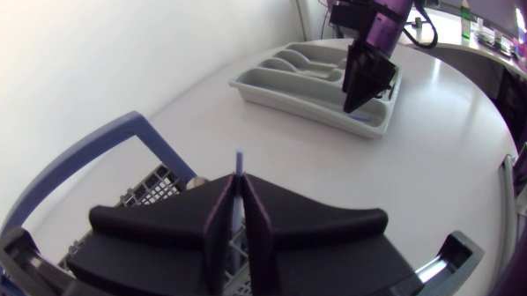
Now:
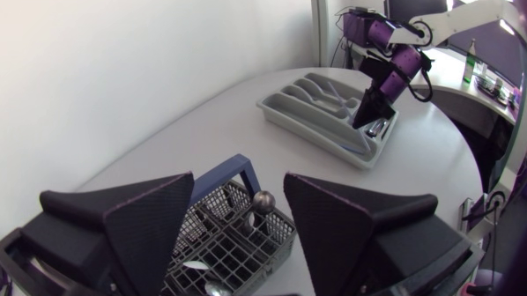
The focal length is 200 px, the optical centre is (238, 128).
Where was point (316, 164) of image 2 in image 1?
[310, 140]
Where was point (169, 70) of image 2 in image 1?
[135, 65]
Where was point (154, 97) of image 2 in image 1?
[122, 97]
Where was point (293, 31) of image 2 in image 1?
[271, 11]
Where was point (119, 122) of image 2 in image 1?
[88, 129]
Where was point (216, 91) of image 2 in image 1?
[192, 82]
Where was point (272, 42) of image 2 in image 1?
[250, 24]
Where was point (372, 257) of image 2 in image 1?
on the gripper
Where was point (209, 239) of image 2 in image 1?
hidden
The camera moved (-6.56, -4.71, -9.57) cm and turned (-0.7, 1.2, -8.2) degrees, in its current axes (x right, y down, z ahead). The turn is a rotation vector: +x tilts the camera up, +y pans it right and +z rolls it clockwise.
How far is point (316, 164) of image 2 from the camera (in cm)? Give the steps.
In image 1: (310, 140)
Lens distortion: too large to triangulate
Estimated depth ≈ 42.8 cm
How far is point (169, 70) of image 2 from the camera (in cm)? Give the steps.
In image 1: (135, 65)
Lens distortion: too large to triangulate
Estimated depth ≈ 61.6 cm
